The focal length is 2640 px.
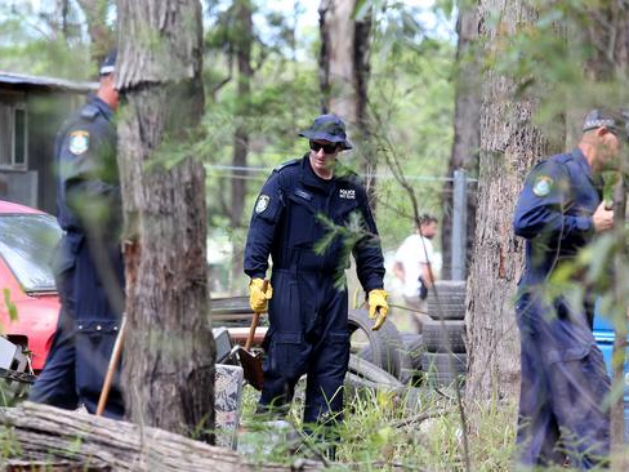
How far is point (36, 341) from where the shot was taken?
1557cm

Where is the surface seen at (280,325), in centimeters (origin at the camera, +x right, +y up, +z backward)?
(-19, -50, -1473)

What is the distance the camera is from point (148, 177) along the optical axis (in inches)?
376

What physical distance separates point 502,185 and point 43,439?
21.8 feet

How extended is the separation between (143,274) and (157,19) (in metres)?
0.96

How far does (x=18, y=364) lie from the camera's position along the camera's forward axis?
1518cm

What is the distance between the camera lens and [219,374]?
13.8 m

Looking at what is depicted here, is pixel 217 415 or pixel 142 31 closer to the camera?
pixel 142 31

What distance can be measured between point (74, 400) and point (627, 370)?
131 inches

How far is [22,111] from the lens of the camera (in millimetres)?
35854

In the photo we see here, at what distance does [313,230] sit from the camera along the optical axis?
15.0 meters

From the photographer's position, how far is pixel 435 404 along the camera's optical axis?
600 inches

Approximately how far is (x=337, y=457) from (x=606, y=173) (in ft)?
9.43

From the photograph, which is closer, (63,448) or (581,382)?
(63,448)

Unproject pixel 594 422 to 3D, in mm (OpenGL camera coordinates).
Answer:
(1179, -783, -11083)

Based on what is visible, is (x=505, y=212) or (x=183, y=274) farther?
(x=505, y=212)

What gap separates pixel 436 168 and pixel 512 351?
4727 cm

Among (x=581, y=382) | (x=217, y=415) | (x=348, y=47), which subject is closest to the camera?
(x=581, y=382)

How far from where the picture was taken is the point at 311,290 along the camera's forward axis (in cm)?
1478

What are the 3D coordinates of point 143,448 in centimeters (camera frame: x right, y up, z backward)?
(-59, -74, -914)

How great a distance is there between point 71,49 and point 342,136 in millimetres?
5235

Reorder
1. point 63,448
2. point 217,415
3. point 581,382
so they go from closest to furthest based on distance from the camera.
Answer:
point 63,448 → point 581,382 → point 217,415

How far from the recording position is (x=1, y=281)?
16083 mm
